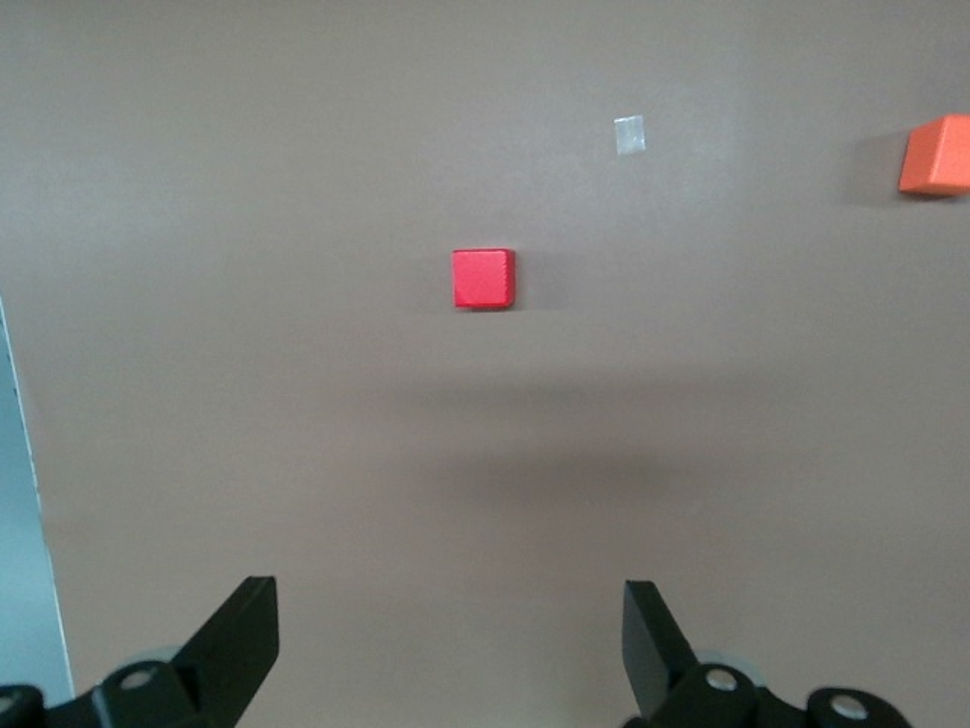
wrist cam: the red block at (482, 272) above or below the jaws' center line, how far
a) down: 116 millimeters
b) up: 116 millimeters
b
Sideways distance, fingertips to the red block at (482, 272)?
right: 4 millimeters
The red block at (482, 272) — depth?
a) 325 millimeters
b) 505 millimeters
b
